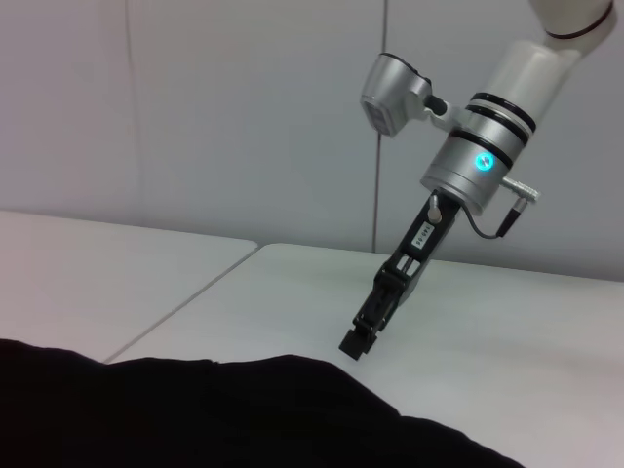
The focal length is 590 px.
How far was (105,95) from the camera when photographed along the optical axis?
2.981 feet

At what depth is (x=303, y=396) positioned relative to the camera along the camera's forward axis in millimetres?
471

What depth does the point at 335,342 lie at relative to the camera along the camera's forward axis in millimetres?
578

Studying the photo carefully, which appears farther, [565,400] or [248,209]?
[248,209]

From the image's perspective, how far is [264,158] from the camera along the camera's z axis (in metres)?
0.878

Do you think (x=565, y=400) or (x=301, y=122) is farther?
(x=301, y=122)

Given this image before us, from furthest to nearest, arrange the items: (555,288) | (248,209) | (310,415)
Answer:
(248,209)
(555,288)
(310,415)

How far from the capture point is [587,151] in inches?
29.83

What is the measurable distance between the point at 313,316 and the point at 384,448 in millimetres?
237

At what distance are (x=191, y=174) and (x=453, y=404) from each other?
573mm

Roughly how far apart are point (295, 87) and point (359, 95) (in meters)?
0.090

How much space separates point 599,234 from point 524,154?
0.471 ft

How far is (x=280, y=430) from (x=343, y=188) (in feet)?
1.593

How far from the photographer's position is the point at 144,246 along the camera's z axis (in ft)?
2.781

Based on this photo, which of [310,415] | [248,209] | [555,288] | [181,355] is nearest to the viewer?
[310,415]

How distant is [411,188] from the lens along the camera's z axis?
32.99 inches

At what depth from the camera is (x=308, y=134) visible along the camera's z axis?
851mm

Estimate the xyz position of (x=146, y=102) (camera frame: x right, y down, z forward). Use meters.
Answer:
(-0.238, -0.202, 0.896)

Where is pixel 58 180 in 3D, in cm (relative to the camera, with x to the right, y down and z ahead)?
(-40.1, -9.2, 97.3)

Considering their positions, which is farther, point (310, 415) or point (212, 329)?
point (212, 329)

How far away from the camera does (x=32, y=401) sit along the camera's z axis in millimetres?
468

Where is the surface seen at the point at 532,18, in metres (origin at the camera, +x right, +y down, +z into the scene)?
(0.280, -0.270, 0.738)

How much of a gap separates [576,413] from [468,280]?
0.286 meters
